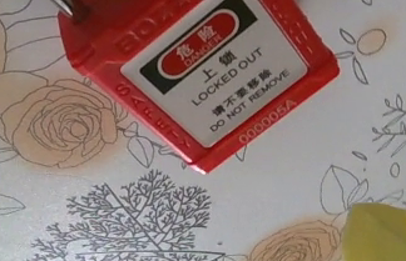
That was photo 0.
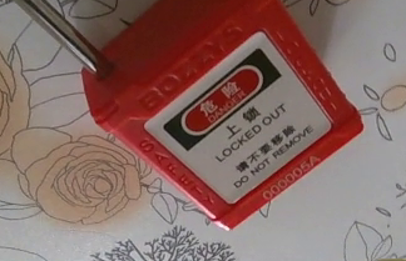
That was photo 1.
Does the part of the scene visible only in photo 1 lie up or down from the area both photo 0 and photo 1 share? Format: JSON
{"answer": "up"}
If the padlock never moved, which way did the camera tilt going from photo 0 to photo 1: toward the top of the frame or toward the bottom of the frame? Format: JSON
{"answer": "toward the top of the frame"}
